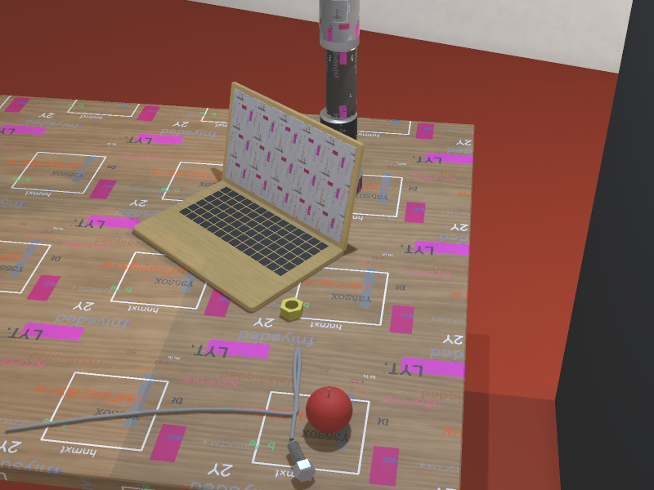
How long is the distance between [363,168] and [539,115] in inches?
75.71

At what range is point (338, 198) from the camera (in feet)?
5.132

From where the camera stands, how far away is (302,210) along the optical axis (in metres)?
1.633

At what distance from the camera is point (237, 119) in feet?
5.545

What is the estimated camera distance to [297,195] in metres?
1.631

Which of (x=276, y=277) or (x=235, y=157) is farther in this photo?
(x=235, y=157)

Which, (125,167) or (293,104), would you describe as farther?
(293,104)

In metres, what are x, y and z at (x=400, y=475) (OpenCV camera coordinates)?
(0.096, 0.298, 1.222)

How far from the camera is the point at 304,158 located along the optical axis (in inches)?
62.86

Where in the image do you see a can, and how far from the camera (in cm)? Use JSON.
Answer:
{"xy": [341, 83], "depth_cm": 160.2}

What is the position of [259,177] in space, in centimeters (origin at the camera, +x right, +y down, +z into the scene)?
(-12.0, -12.0, 168.8)

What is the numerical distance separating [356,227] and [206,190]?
29.2cm

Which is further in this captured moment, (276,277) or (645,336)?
(276,277)

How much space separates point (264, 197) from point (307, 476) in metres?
0.621

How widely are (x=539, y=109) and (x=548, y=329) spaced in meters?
1.254

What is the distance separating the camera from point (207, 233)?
5.342ft

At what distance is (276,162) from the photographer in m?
1.647

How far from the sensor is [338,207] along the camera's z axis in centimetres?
156.9
